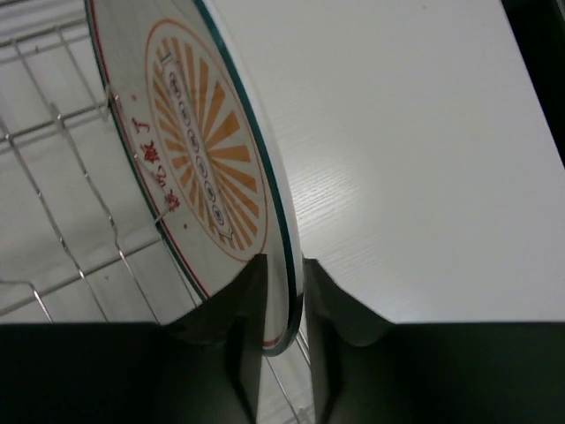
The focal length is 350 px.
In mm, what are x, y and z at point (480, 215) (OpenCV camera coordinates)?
(202, 0, 363)

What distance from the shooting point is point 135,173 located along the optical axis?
0.269 metres

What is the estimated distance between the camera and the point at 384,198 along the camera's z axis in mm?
336

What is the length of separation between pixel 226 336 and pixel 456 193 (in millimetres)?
348

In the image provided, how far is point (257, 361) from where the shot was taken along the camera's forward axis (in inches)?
4.10

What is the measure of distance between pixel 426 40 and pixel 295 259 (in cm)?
34.2

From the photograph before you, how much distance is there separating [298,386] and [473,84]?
0.355 m

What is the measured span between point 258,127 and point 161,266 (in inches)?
8.09

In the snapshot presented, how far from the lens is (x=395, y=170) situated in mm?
341

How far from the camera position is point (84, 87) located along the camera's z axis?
27.5 centimetres

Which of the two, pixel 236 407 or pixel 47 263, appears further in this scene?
pixel 47 263

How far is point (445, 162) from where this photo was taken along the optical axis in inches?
14.01

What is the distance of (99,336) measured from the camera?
0.033 metres

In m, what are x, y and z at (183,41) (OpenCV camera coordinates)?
(-0.039, -0.064, 0.127)

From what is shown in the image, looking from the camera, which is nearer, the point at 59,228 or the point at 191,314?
the point at 191,314

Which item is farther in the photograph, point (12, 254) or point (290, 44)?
point (290, 44)

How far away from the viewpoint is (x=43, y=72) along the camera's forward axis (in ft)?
0.881

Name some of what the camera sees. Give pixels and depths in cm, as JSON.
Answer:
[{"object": "prongs", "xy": [87, 176], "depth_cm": 27.1}]
